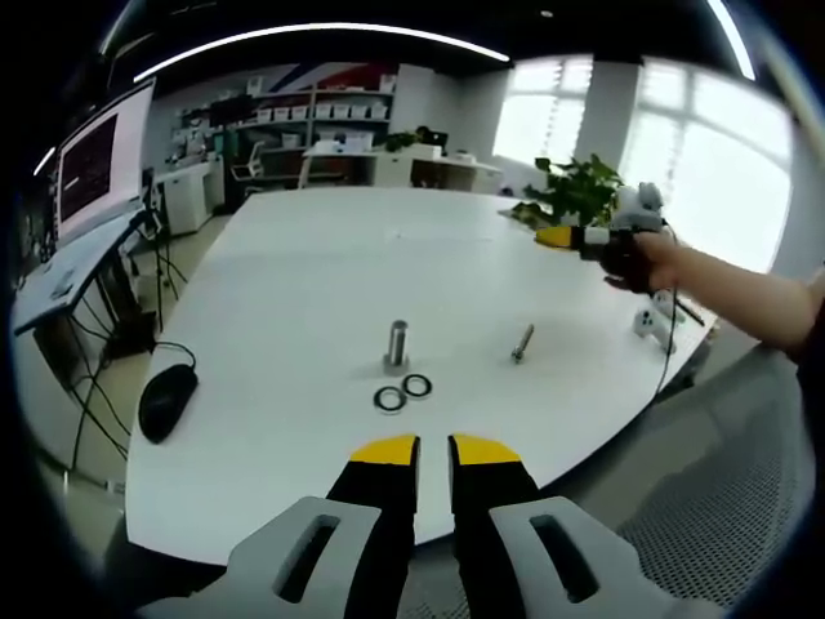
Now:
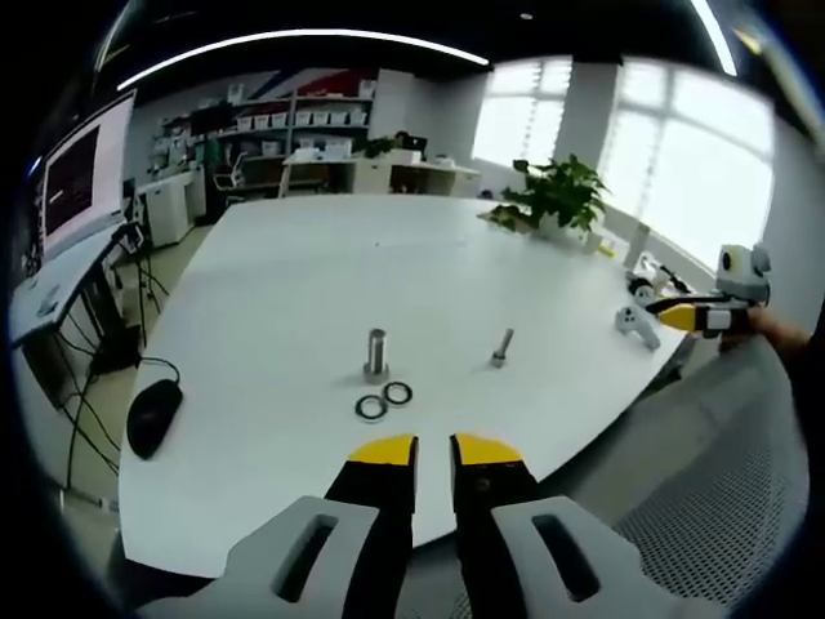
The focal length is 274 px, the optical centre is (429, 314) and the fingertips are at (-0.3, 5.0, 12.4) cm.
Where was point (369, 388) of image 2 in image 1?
[388, 379]
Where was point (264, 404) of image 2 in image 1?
[280, 393]
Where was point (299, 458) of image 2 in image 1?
[314, 449]
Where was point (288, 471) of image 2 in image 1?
[301, 461]
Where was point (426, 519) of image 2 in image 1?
[427, 518]
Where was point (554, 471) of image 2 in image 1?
[566, 472]
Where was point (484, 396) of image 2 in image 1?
[503, 394]
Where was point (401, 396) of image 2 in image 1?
[420, 389]
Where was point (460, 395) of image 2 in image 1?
[479, 390]
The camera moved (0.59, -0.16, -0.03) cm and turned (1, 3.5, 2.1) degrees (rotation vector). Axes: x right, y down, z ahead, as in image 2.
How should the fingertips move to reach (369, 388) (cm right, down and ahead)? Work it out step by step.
Match in image 1: (388, 379)
Lens distortion: small
Without the rotation = (388, 379) rotated by (-1, -3.5, -2.1) degrees = (373, 387)
Parallax in x = 373 - 369 = 4 px, too small to triangulate
Depth: about 30.5 cm
Right of the camera: about -7.0 cm
Down from the camera: about 8.6 cm
Offset = (right, down, depth) - fingertips = (-7.0, 8.6, 30.5) - (-0.3, 5.0, 12.4) = (-6.7, 3.6, 18.1) cm
Would closing now pinch that exact spot? no
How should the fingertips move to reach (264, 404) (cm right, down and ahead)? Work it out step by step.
Match in image 1: (280, 393)
Lens distortion: too large to triangulate
Depth: about 25.4 cm
Right of the camera: about -18.4 cm
Down from the camera: about 10.1 cm
Offset = (right, down, depth) - fingertips = (-18.4, 10.1, 25.4) - (-0.3, 5.0, 12.4) = (-18.1, 5.1, 13.0) cm
Would closing now pinch that exact spot? no
